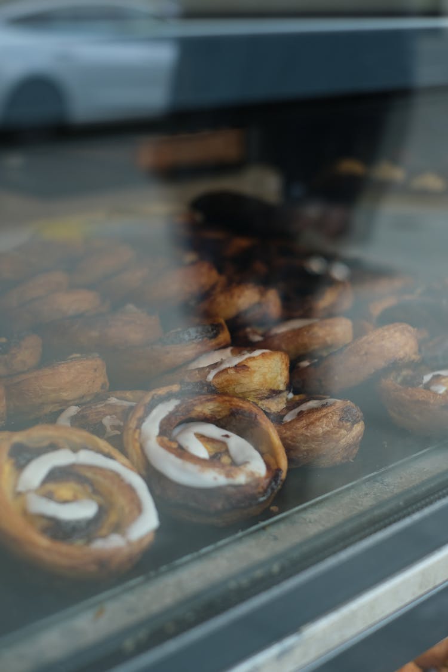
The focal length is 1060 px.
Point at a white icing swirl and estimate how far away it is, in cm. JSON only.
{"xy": [92, 460], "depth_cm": 62.6}
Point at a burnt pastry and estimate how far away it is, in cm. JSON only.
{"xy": [206, 453], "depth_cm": 65.1}
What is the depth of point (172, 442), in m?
0.657
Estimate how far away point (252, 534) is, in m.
0.638
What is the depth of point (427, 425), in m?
0.762
